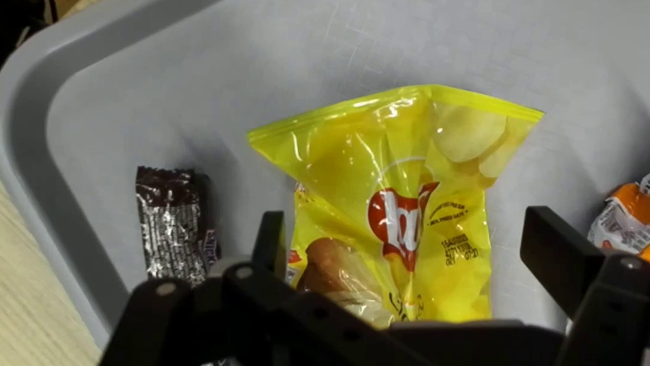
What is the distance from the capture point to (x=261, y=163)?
0.769ft

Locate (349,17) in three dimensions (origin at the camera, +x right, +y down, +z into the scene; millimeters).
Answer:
(12, -83, 222)

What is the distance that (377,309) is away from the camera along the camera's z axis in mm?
203

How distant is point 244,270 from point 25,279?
0.203m

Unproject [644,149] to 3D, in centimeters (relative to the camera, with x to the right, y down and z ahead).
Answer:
(16.8, -1.8, 23.4)

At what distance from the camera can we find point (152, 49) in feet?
0.736

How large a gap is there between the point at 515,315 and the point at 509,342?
0.181 meters

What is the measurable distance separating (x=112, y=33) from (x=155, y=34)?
0.020m

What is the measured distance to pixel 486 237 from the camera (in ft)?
0.714

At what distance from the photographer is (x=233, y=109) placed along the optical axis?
230mm

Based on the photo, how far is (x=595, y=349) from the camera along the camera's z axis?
78mm

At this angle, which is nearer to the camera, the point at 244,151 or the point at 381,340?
the point at 381,340

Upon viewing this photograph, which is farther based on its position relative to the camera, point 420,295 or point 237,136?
point 237,136

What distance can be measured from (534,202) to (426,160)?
0.095m

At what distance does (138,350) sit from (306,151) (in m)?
0.106

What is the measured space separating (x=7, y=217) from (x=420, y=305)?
0.225m

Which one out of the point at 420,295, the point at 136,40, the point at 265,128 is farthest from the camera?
the point at 136,40

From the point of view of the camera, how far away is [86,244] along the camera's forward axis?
235mm

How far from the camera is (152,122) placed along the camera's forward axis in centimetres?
23.1

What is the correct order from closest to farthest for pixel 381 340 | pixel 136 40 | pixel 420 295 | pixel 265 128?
1. pixel 381 340
2. pixel 265 128
3. pixel 420 295
4. pixel 136 40

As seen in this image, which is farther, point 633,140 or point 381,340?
point 633,140

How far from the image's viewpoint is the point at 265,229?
0.460ft

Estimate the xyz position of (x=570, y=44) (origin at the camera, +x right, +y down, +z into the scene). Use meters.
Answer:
(0.125, -0.071, 0.225)
